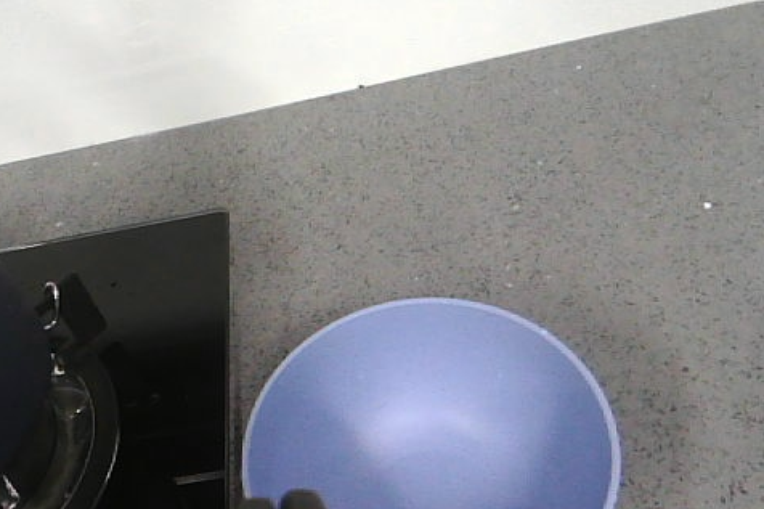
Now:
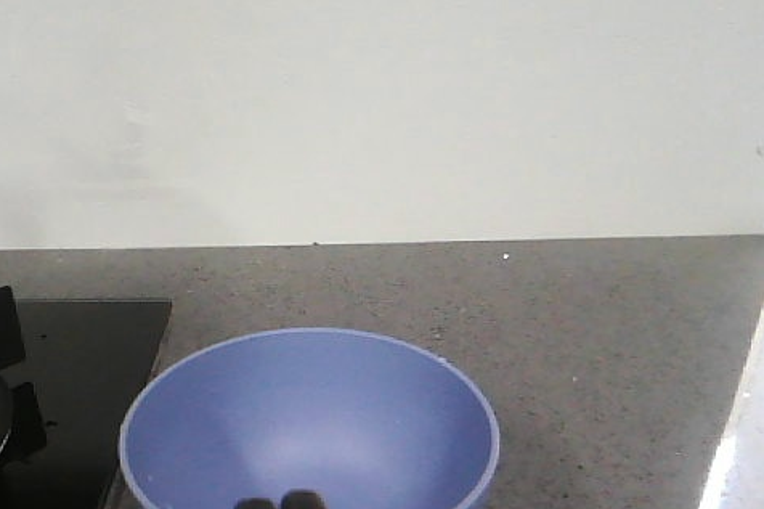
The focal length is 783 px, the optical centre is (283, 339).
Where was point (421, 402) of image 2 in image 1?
[523, 359]
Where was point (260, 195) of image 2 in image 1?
[291, 44]
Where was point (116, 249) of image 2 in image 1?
[148, 135]
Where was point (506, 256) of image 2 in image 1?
[579, 67]
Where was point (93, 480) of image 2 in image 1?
[212, 459]
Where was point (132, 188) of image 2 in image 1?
[150, 69]
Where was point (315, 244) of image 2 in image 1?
[361, 88]
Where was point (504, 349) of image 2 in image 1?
[591, 214]
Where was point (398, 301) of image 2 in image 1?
[466, 161]
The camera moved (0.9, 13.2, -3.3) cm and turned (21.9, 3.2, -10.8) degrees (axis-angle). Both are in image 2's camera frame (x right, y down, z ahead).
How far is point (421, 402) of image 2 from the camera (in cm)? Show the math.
Same point in image 1: (523, 359)
Lens distortion: small
With the camera's turn undone = (523, 359) rotated by (-21.9, -3.2, 10.8) degrees = (458, 719)
Shift in y = 719 − 402 = 317 px
Pixels from centre = 719 − 339 = 380 px
Depth = (focal length × move down − pixels from centre × move ahead) ÷ shift = (783 × 13.2 − 380 × (-3.3)) ÷ 317 = (10335.6 − (-1254)) ÷ 317 = 11589.6 ÷ 317 = 36.6 cm
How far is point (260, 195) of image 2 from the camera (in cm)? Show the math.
Same point in image 1: (291, 44)
Lens distortion: small
With the camera's turn undone = (291, 44) rotated by (-21.9, -3.2, 10.8) degrees = (272, 357)
Shift in y = 357 − 195 = 162 px
Pixels from centre = 357 − 339 = 18 px
Depth = (focal length × move down − pixels from centre × move ahead) ÷ shift = (783 × 13.2 − 18 × (-3.3)) ÷ 162 = (10335.6 − (-59.4)) ÷ 162 = 10395 ÷ 162 = 64.2 cm
